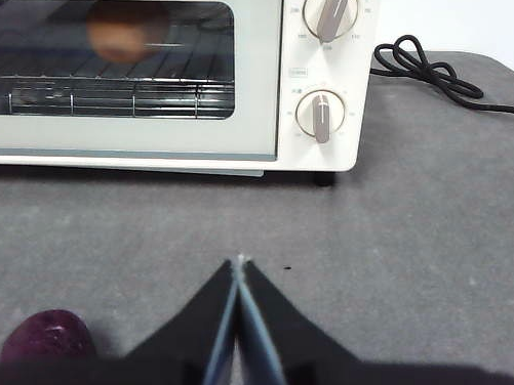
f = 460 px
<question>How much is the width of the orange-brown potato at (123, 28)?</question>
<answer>0.056 m</answer>
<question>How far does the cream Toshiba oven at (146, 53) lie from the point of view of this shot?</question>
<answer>0.334 m</answer>
